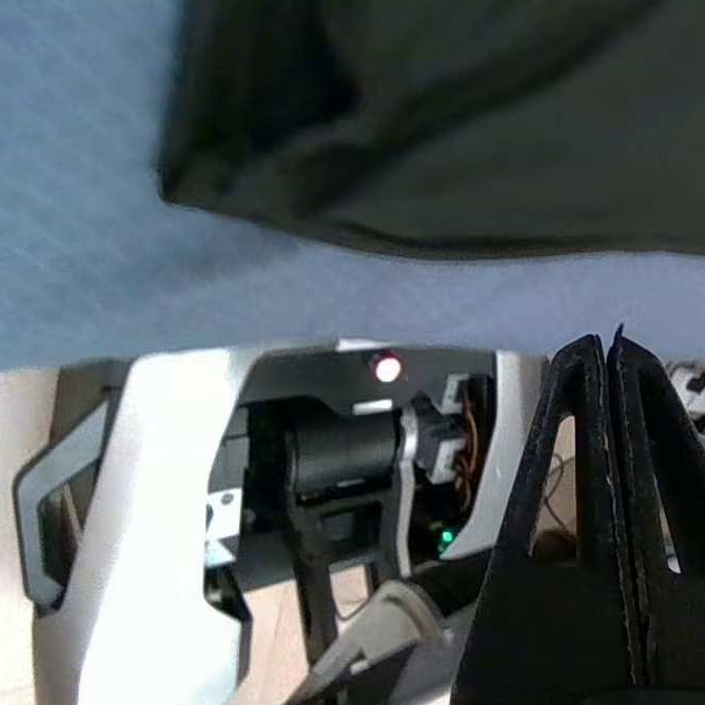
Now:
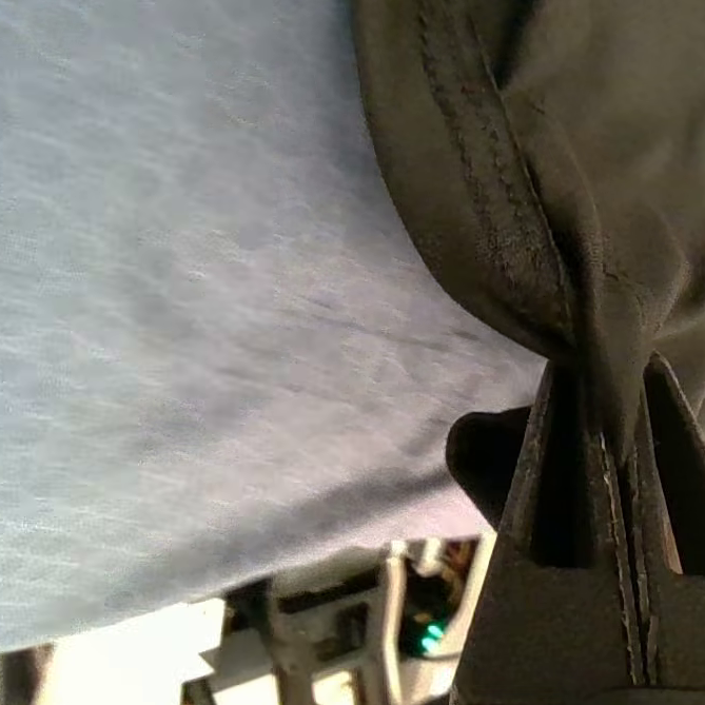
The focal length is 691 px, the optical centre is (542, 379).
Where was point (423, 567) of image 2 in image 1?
[435, 476]
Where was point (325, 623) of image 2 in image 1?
[341, 525]
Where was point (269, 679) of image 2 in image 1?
[290, 574]
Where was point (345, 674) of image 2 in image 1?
[360, 568]
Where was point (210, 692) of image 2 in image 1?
[234, 581]
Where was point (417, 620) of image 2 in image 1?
[431, 528]
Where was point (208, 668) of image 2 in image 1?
[229, 555]
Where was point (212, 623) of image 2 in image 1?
[231, 512]
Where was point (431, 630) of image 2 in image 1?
[444, 537]
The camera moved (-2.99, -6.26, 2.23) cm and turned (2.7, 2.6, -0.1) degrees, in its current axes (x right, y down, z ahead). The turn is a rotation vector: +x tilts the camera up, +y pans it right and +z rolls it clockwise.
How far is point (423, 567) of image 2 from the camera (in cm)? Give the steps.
Match in image 1: (435, 476)
Lens distortion: small
Corrected for the turn = (435, 476) rotated by (-2.7, -2.6, 0.1) degrees = (401, 510)
Disparity in y = 510 - 567 = -57 px
Pixels from centre = 510 - 379 = 131 px
Depth = (focal length * move down - pixels from centre * move ahead) / disparity = (691 * (-6.26) - 131 * 2.23) / (-57) = (-4325.66 - 292.13) / (-57) = -4617.79 / (-57) = 81.0 cm
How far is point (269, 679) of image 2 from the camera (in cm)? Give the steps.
Match in image 1: (290, 574)
Lens distortion: small
Corrected for the turn = (290, 574) rotated by (-2.7, -2.6, 0.1) degrees = (249, 613)
Disparity in y = 613 - 679 = -66 px
Pixels from centre = 613 - 379 = 234 px
Depth = (focal length * move down - pixels from centre * move ahead) / disparity = (691 * (-6.26) - 234 * 2.23) / (-66) = (-4325.66 - 521.82) / (-66) = -4847.48 / (-66) = 73.4 cm
